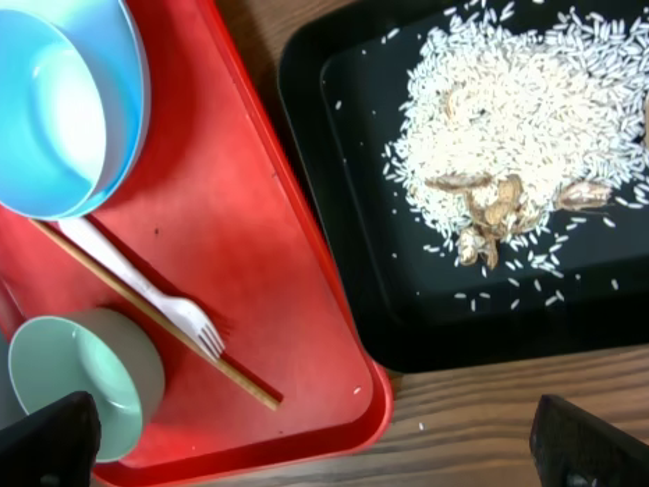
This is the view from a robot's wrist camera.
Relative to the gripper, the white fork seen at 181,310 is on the left.
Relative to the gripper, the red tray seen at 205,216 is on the left.
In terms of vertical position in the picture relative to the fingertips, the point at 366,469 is further down.
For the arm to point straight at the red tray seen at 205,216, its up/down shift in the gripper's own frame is 3.4 centimetres down.
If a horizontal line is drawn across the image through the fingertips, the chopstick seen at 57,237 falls above it.
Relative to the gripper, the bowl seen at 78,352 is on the left.
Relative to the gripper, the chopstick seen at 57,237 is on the left.
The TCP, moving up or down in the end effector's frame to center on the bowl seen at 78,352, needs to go 16.0 centimetres down.
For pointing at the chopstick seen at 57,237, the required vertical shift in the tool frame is down.
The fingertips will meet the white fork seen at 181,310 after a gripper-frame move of 9.7 centimetres to the left, 10.3 centimetres down and 20.3 centimetres forward.
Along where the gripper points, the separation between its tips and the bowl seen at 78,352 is 22.8 centimetres.
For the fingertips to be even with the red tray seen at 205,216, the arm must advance 21.1 centimetres.
